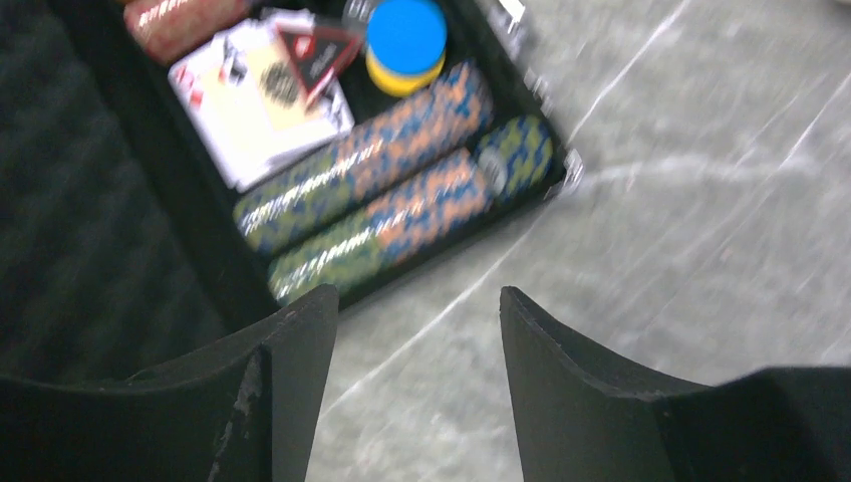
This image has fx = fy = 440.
Which side of the fingers is the blue disc on, and how far over? Reply in plain English. The sideways correction needed to align the end effector with the blue disc is 0.012 meters to the left.
How far ahead along the tool axis is the blue disc from the TCP? Reply in plain English. Projected onto the approach axis, the distance from the fingertips to the blue disc comes to 0.193 meters.
